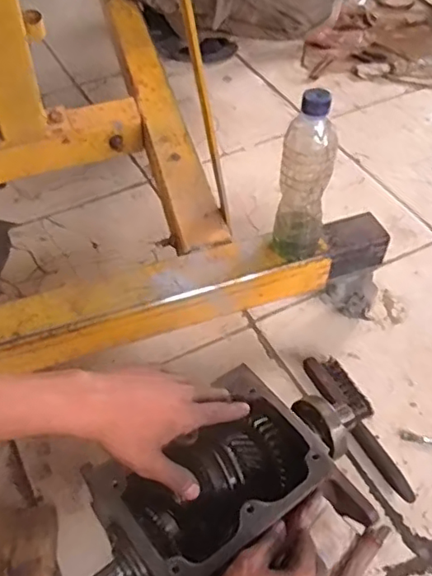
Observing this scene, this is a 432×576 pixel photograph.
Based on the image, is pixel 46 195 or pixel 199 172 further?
pixel 46 195

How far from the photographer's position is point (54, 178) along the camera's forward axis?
44.49 inches

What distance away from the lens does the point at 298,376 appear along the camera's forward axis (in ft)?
2.78

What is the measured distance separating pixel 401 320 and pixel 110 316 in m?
0.48

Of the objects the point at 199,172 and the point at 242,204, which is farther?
the point at 242,204

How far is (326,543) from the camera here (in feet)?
1.84

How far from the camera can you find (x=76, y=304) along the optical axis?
724 millimetres

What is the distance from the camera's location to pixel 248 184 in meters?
1.14

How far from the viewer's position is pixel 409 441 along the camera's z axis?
78.6 cm

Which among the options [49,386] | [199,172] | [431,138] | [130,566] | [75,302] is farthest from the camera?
[431,138]

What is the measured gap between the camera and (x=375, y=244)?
82.5cm

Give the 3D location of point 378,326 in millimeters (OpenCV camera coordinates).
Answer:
(258, 62, 908)

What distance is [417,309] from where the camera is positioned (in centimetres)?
93.7

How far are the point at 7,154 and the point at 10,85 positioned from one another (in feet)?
0.50

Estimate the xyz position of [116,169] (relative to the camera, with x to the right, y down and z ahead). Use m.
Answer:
(-0.200, -0.238, 1.145)

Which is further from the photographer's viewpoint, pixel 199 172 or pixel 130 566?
pixel 199 172

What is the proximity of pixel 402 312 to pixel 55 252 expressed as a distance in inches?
23.88

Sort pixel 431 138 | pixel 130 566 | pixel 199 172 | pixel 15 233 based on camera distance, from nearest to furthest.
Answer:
pixel 130 566, pixel 199 172, pixel 15 233, pixel 431 138

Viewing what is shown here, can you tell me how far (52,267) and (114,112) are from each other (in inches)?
11.55

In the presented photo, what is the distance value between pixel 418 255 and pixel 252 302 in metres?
0.38

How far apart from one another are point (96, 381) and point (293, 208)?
37.8 centimetres

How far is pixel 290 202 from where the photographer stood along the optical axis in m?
0.71

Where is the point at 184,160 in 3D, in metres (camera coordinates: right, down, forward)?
(-0.051, -0.205, 0.920)
